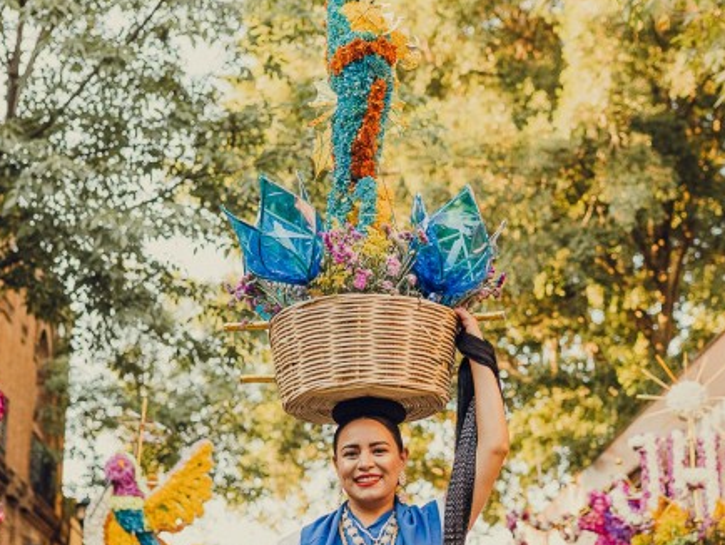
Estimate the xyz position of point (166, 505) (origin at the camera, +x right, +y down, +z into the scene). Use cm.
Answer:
(-145, 172, 1117)

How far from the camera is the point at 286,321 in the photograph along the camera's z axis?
4568 mm

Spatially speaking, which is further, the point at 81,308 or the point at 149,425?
the point at 81,308

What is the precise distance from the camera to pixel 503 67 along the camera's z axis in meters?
25.0

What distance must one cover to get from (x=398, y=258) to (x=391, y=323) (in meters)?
0.27

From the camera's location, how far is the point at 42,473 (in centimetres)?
3315

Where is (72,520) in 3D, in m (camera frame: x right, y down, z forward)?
(-6.93, 5.93, 36.19)

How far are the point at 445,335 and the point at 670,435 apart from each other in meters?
7.01

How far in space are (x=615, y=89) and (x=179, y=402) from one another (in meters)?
7.62

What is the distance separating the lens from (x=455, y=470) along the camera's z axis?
445 cm

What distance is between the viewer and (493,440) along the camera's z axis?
14.5 ft

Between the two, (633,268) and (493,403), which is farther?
(633,268)

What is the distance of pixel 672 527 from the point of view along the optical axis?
1010cm

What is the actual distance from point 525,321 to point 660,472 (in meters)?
13.3

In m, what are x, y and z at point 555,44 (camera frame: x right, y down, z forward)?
(3.16, -3.72, 25.13)

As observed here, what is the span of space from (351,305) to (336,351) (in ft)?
0.47

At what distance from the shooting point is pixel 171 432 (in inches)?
811

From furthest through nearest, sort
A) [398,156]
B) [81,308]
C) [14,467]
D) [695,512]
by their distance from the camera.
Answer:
[14,467]
[398,156]
[81,308]
[695,512]

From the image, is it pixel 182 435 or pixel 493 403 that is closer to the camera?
pixel 493 403

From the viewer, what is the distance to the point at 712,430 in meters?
11.1

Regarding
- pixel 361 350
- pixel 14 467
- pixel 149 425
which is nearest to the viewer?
pixel 361 350

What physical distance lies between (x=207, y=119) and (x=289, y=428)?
11569 mm

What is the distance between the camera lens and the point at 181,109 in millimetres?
15069
